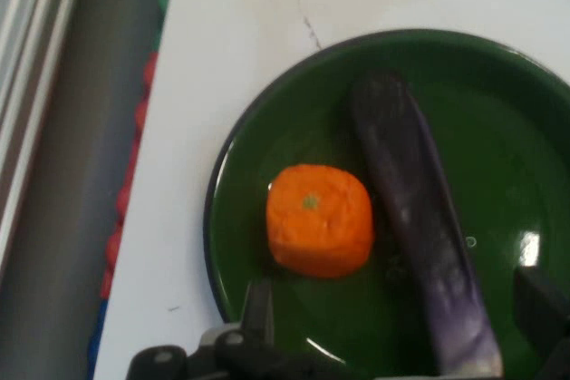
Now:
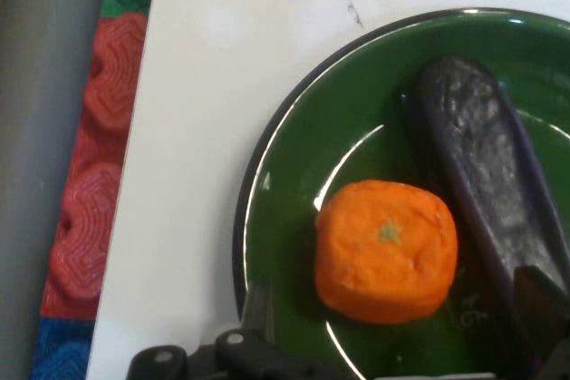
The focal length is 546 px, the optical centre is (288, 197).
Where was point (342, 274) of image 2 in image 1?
[275, 233]
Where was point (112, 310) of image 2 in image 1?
[123, 267]
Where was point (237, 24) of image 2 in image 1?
[224, 51]
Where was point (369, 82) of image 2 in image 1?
[317, 92]
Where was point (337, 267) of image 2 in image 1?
[271, 228]
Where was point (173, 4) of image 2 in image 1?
[177, 39]
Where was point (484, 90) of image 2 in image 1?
[396, 95]
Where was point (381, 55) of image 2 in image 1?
[325, 70]
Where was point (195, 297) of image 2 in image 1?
[182, 258]
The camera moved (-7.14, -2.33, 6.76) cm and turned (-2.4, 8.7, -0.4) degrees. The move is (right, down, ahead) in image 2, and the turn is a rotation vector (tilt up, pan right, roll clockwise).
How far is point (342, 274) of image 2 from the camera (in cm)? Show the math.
In image 1: (275, 233)
Lens distortion: small
With the camera's turn undone = (275, 233) rotated by (2.4, -8.7, 0.4) degrees = (191, 210)
Disparity in x = 191 - 342 = -151 px
Pixels from centre = 191 - 288 = -97 px
Depth = (focal length × move right - pixels from centre × move ahead) / disparity = (546 × (-7.14) - (-97) × 6.76) / (-151) = (-3898.44 - (-655.72)) / (-151) = -3242.72 / (-151) = 21.5 cm
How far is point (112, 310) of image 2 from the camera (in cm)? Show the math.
In image 1: (123, 267)
Lens distortion: small
With the camera's turn undone = (123, 267) rotated by (2.4, -8.7, 0.4) degrees = (28, 246)
Disparity in x = 28 - 112 = -84 px
Pixels from centre = 28 - 288 = -260 px
Depth = (focal length × move right - pixels from centre × move ahead) / disparity = (546 × (-7.14) - (-260) × 6.76) / (-84) = (-3898.44 - (-1757.6)) / (-84) = -2140.84 / (-84) = 25.5 cm
